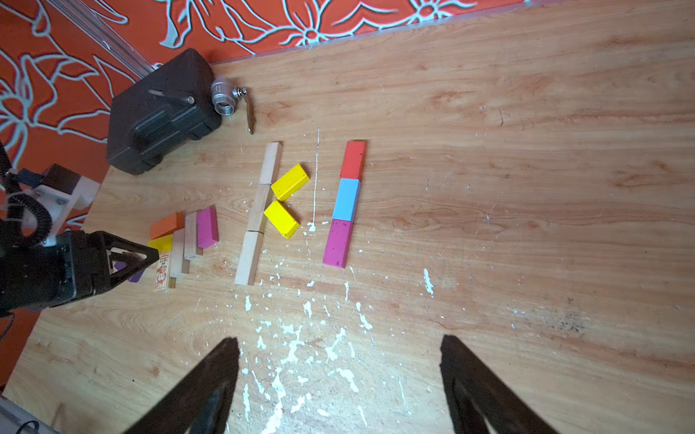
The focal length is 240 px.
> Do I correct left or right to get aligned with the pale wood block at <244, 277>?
Left.
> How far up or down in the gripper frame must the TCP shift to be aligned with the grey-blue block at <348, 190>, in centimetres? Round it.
Down: 5 centimetres.
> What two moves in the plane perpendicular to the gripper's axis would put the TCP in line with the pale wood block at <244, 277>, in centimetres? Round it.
Left: 14 centimetres, down: 16 centimetres.
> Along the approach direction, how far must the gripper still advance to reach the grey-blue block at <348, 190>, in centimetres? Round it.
27 centimetres.
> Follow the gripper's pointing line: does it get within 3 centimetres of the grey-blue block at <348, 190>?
No.
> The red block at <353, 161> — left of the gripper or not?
No.
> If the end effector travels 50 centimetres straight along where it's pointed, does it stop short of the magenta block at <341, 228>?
No.
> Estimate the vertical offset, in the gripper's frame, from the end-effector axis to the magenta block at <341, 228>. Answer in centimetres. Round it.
Down: 8 centimetres.
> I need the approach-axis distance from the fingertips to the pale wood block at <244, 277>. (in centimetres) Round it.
22 centimetres.
